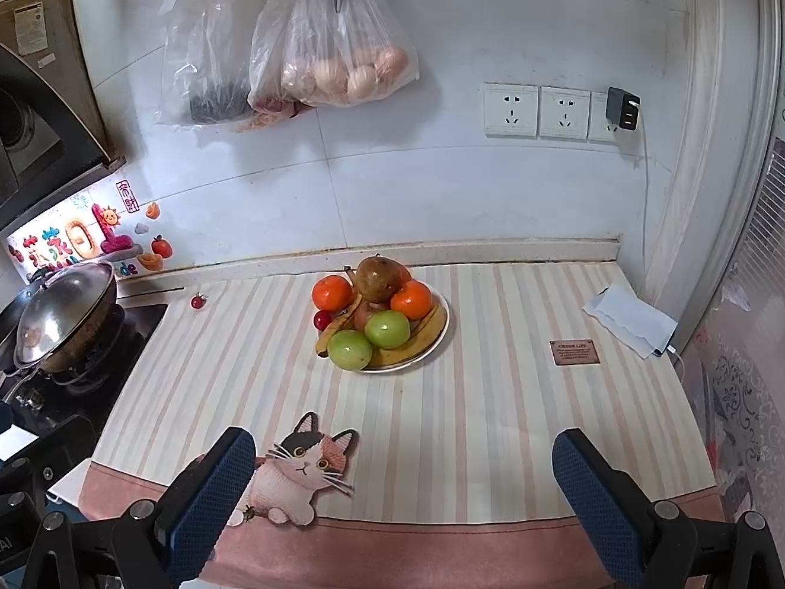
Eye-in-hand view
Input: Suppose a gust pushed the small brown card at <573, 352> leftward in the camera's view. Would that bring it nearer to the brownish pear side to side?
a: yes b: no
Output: a
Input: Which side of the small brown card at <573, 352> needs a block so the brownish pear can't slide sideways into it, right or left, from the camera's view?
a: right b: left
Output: b
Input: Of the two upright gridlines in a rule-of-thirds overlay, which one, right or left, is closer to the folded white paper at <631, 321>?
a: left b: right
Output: b
